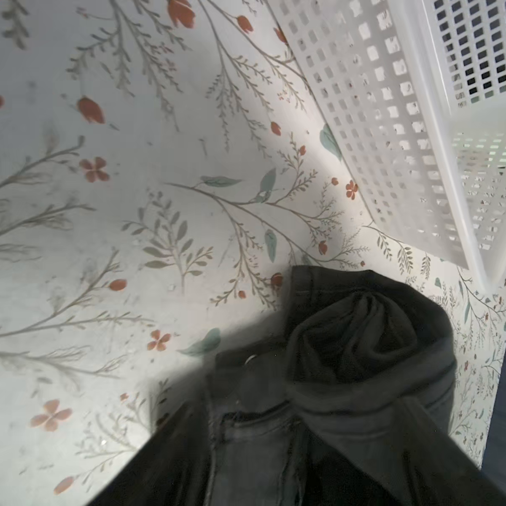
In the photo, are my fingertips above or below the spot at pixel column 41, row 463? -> above
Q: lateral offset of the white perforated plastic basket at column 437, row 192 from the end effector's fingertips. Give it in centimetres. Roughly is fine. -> right by 9 cm
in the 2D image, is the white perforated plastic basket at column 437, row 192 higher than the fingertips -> yes
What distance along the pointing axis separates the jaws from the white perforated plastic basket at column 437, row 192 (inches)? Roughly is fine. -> 4 in
